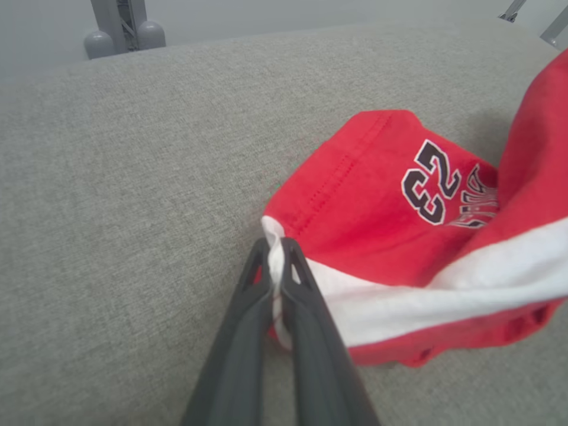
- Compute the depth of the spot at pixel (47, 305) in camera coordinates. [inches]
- 4.0 in
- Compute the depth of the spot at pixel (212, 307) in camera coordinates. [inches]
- 4.4 in
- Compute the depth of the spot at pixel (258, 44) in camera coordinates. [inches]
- 9.7 in
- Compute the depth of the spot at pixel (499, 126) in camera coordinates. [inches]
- 9.6 in
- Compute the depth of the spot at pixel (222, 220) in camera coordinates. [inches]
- 5.3 in
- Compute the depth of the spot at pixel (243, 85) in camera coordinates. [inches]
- 8.0 in
